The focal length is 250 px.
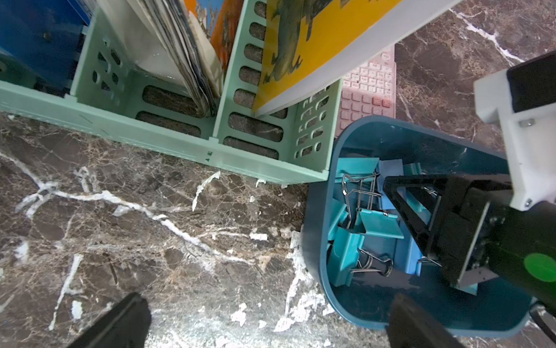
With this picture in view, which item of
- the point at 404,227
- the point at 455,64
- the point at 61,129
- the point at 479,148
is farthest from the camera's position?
the point at 455,64

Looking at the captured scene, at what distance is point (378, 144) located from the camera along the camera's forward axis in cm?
26.9

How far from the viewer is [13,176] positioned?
0.192 metres

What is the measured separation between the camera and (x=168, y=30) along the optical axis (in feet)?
0.393

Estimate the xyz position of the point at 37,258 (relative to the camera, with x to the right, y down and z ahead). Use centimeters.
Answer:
(-19.3, 6.3, 19.4)

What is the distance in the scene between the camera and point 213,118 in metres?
0.240

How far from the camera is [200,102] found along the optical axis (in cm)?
19.1

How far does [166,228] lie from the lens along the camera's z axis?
0.225 metres

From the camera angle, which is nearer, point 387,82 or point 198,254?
point 198,254

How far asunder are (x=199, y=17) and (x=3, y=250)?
225 mm

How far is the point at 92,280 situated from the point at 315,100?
9.36 inches

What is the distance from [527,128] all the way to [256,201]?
0.205 metres

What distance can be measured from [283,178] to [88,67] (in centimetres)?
15.6

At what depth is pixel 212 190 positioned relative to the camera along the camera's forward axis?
0.240 m

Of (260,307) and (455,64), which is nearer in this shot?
(260,307)

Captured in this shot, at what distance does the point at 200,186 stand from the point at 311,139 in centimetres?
11.1

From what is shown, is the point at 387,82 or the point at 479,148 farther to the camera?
the point at 387,82

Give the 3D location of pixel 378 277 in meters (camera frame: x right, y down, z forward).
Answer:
(0.109, 0.105, 0.284)

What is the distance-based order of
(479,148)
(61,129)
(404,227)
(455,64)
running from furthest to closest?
(455,64) > (404,227) > (479,148) > (61,129)

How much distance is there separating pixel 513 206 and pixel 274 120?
0.193 metres

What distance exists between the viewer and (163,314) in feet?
0.722

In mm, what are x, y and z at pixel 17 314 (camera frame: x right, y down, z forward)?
(-202, 101, 188)

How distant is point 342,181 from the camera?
277mm
